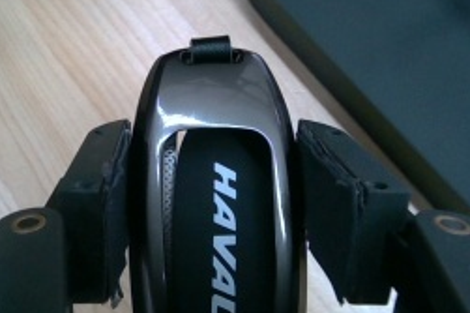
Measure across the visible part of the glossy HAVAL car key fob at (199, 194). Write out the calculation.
True size ≈ 3.3 cm
Edge pixels: (130, 194), (289, 194)
Size in pixels = 289 − 130 = 159 px
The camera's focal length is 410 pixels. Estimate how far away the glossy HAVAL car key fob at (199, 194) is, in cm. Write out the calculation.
Depth = focal length × true size ÷ size in pixels = 410 × 3.3 ÷ 159 = 8.5 cm
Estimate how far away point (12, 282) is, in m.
0.055
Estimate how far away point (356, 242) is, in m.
0.070
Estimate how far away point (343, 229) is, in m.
0.072
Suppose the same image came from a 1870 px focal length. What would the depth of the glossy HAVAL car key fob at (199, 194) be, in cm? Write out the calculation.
Depth = focal length × true size ÷ size in pixels = 1870 × 3.3 ÷ 159 = 38.8 cm
